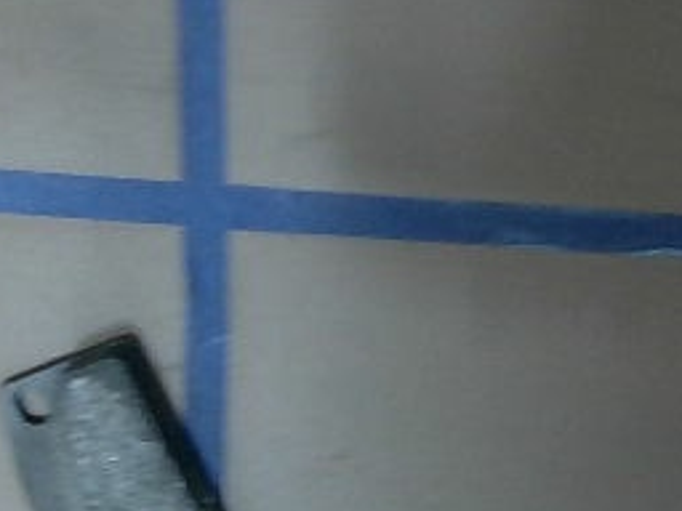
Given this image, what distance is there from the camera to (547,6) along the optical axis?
258 millimetres

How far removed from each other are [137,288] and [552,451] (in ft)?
0.33

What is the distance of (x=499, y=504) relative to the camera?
0.29 m

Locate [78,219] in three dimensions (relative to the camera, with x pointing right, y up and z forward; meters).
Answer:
(-0.058, 0.008, 0.274)

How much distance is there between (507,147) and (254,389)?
0.08 metres

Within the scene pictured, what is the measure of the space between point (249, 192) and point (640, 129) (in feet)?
0.28

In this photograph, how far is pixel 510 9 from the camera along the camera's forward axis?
0.849ft

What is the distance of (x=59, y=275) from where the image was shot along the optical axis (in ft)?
0.91

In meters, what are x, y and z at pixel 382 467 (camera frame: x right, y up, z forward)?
(0.010, -0.049, 0.287)

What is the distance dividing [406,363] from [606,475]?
54 millimetres

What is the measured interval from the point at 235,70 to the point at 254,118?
0.43 inches

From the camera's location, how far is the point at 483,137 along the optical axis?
0.27 metres

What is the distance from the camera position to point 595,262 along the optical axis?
0.893ft

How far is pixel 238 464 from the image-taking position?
28.8cm

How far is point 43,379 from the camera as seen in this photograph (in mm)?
281

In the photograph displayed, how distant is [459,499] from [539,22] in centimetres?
11.1

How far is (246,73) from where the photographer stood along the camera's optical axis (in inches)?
10.41

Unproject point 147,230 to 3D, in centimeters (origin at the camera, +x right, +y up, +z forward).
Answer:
(-4.3, 0.6, 27.4)
